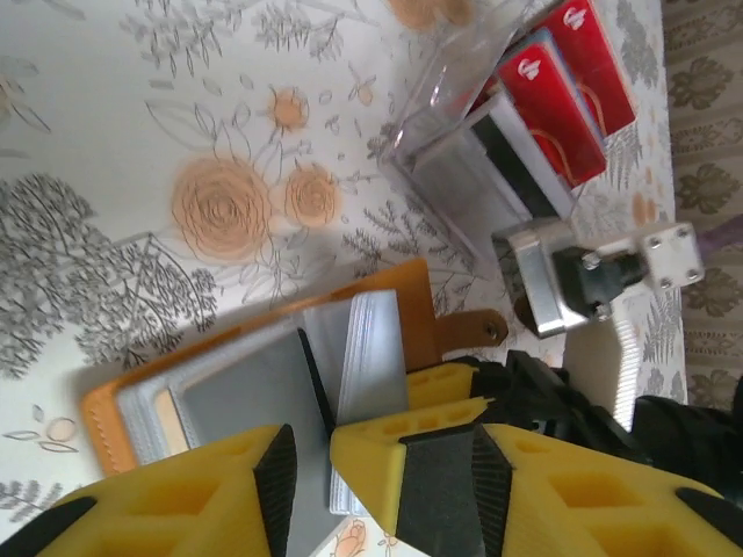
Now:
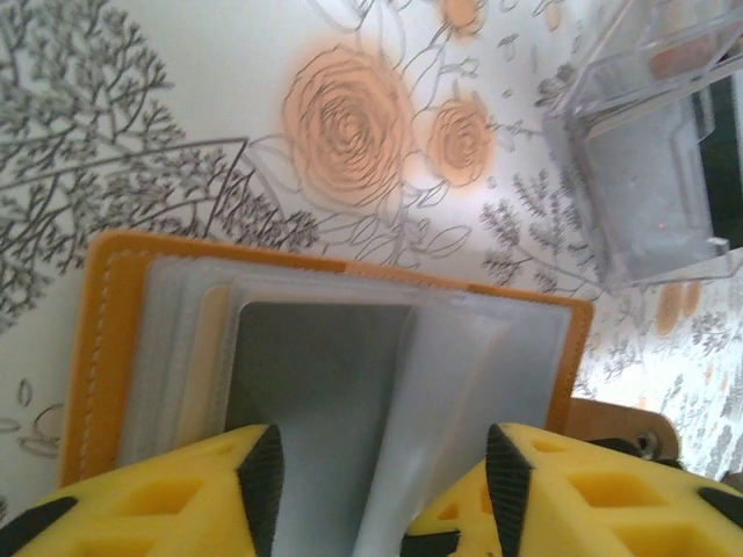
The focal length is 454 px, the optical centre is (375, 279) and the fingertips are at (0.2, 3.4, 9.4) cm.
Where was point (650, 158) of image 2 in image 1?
[462, 174]
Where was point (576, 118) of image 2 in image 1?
[404, 158]
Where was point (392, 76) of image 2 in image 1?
[246, 169]
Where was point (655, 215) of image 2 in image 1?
[484, 212]
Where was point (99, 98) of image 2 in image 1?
[54, 231]
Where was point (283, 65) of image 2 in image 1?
[165, 182]
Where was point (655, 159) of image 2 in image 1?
[465, 174]
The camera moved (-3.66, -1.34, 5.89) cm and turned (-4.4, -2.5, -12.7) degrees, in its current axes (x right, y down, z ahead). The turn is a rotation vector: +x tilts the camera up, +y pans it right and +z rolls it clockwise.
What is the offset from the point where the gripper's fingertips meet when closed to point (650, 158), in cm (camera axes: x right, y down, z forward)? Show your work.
Match in image 1: (462, 174)
Lens distortion: small
With the camera's turn undone = (462, 174) rotated by (4.4, 2.5, 12.7) degrees = (510, 160)
Disparity in x = 510 - 650 = -140 px
Pixels from centre = 510 - 375 = 135 px
Depth = (focal length · move right - pixels from centre · move ahead) / disparity = (454 · (-3.66) - 135 · 5.89) / (-140) = (-1661.64 - 795.15) / (-140) = -2456.79 / (-140) = 17.5 cm
Right of the camera ≈ 10.7 cm
Down from the camera ≈ -4.8 cm
Offset = (right, down, depth) - fingertips = (10.7, -4.8, 17.5) - (0.2, 3.4, 9.4) = (10.5, -8.2, 8.1) cm
Is that point where the fingertips would close? no
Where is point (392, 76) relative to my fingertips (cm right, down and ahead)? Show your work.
Match in image 1: (246, 169)
Lens distortion: small
With the camera's turn undone = (246, 169) rotated by (4.4, 2.5, 12.7) degrees = (296, 109)
Disparity in x = 296 - 392 = -96 px
Pixels from centre = 296 - 375 = -79 px
Depth = (focal length · move right - pixels from centre · move ahead) / disparity = (454 · (-3.66) - (-79) · 5.89) / (-96) = (-1661.64 - (-465.31)) / (-96) = -1196.33 / (-96) = 12.5 cm
Right of the camera = (x - centre x) · depth / focal length = (392 - 375) · 12.5 / 454 = 0.5 cm
Down from the camera = (y - centre y) · depth / focal length = (76 - 279) · 12.5 / 454 = -5.6 cm
Offset = (right, down, depth) - fingertips = (0.5, -5.6, 12.5) - (0.2, 3.4, 9.4) = (0.3, -9.0, 3.1) cm
Is that point where the fingertips would close? no
